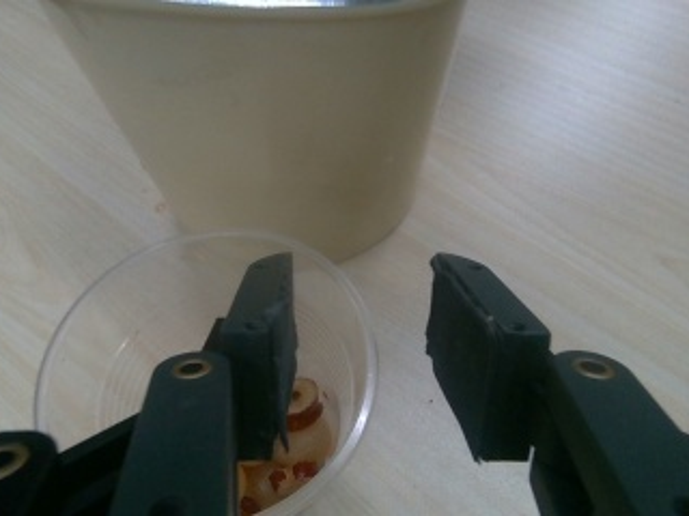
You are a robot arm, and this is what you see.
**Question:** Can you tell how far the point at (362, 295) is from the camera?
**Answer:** approximately 21 cm

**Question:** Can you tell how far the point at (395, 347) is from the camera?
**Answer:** approximately 20 cm

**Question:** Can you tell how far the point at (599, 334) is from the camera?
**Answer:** approximately 21 cm

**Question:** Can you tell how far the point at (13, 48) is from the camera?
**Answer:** approximately 30 cm

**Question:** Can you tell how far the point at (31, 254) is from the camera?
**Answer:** approximately 22 cm

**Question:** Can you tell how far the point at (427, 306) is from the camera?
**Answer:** approximately 21 cm

